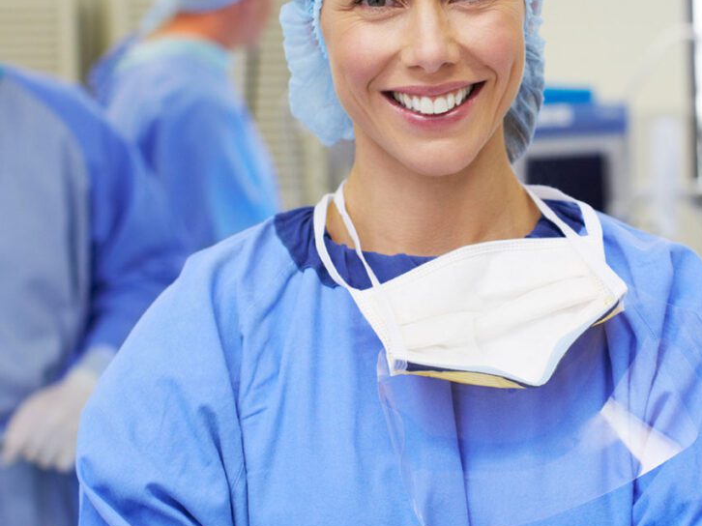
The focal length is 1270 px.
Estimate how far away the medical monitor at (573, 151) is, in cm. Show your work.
Endpoints: (594, 99), (595, 209)
True size ≈ 27.0 cm
Size in the image = √((595 - 594)² + (209 - 99)²) = 110 px
Depth = focal length × true size / size in the image = 1270 × 27.0 / 110 = 311.7 cm
